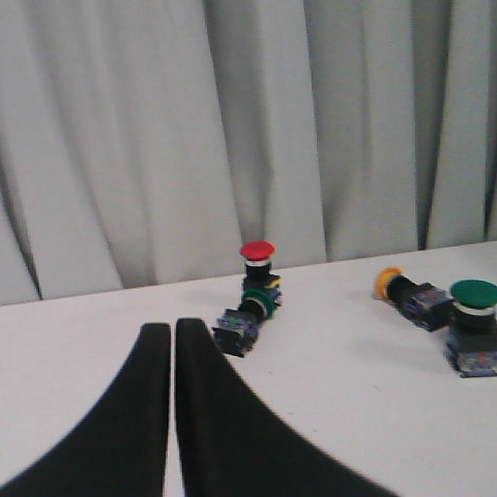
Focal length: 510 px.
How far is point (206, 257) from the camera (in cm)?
68.0
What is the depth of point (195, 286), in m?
0.672
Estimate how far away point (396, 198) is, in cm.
64.8
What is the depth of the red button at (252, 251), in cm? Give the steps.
Real size ≈ 3.8 cm
Edge pixels: (240, 253), (274, 248)
Size in the image = √((274 − 240)² + (253 − 248)²) = 34 px
Distance from the camera = focal length × real size / size in the image = 510 × 3.8 / 34 = 57.0 cm
